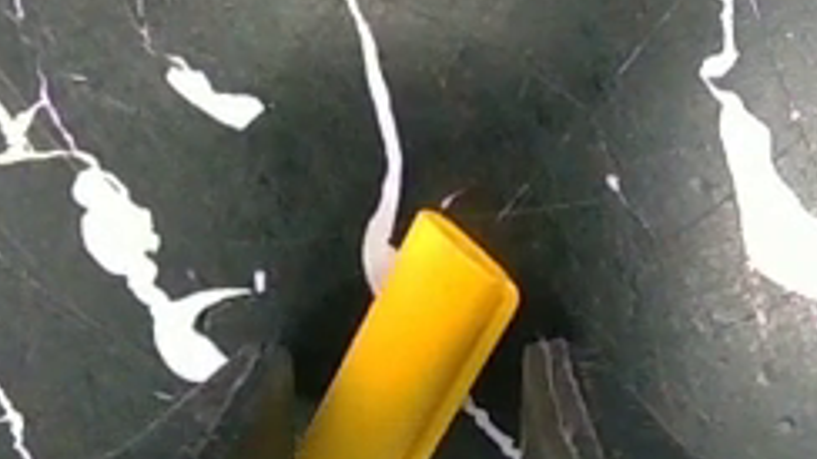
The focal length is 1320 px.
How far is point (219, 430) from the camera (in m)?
0.11
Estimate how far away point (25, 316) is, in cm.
15.4
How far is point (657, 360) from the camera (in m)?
0.15
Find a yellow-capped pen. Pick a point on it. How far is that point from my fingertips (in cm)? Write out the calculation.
Where the fingertips would meet: at (406, 368), depth ≈ 14.9 cm
Yellow-capped pen: at (420, 350), depth ≈ 14.4 cm
Forward = object depth - fingertip depth = 14.4 - 14.9 = -0.5 cm
Right of the fingertips ≈ 0.2 cm
Down from the fingertips ≈ -0.3 cm
Total distance = √(forward² + right² + down²) = √((-0.5)² + 0.2² + (-0.3)²) = 0.6 cm
